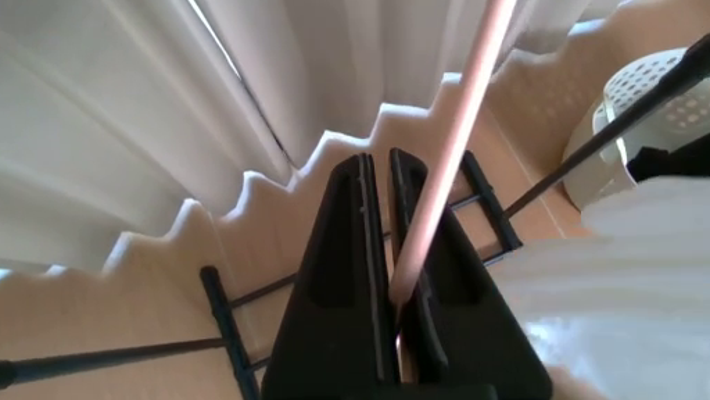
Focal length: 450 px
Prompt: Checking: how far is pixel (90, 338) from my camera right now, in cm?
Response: 118.8 cm

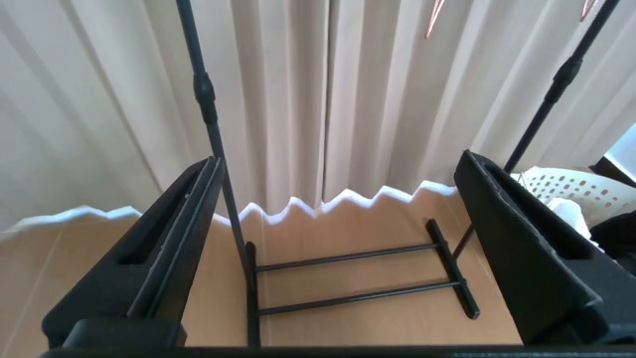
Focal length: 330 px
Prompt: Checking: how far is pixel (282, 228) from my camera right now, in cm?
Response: 138.1 cm

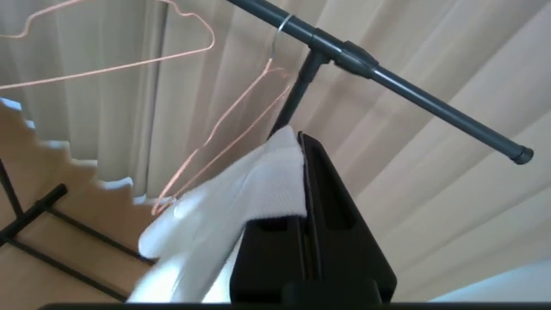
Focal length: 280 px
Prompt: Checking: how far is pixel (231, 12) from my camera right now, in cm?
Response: 75.5 cm

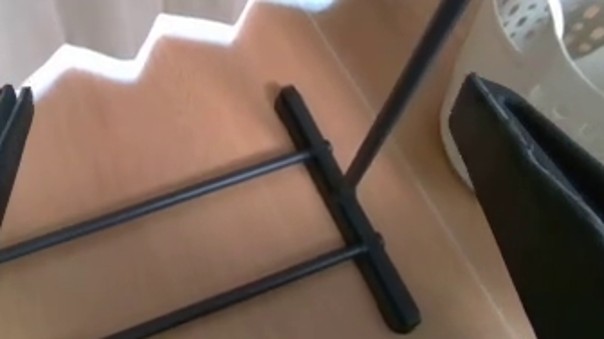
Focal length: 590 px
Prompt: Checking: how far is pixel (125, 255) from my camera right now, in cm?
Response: 83.0 cm

